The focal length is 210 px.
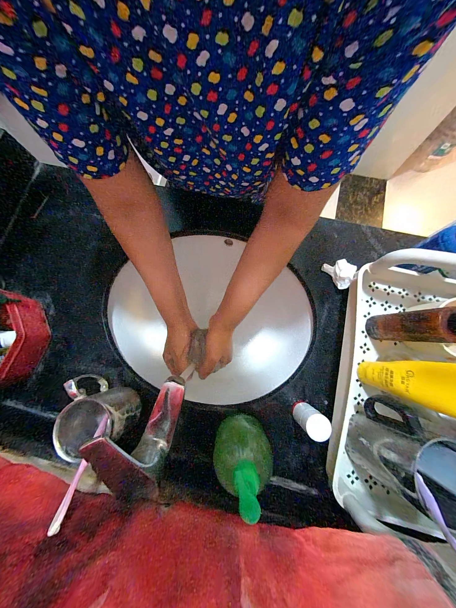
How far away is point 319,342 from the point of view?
1.293ft

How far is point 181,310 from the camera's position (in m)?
0.396

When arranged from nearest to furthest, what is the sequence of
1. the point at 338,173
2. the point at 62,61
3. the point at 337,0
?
the point at 337,0
the point at 62,61
the point at 338,173

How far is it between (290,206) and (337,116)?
0.116 m

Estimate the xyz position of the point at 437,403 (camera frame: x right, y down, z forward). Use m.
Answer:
(0.237, 0.113, 0.232)

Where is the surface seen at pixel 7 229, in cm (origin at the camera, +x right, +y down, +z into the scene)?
(-45.7, -15.5, 42.6)

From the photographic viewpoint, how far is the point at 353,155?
0.689ft

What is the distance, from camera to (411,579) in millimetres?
147

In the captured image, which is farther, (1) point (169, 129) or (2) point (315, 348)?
(2) point (315, 348)

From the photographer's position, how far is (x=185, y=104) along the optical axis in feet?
0.698

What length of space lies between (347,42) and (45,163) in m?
0.635

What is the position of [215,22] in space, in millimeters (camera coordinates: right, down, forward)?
(-9, -204, 149)

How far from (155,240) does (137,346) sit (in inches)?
10.76

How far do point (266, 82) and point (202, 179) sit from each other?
161mm

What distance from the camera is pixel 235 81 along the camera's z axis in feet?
0.587

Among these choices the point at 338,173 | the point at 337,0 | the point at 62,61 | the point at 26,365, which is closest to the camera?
the point at 337,0

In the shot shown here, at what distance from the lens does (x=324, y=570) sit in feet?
0.532

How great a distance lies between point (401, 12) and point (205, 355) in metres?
0.395

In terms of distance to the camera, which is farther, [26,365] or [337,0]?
[26,365]

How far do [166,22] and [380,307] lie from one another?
0.434 m

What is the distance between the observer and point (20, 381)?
36.1cm

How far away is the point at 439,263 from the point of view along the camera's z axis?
0.301m

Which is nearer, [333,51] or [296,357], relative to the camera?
[333,51]
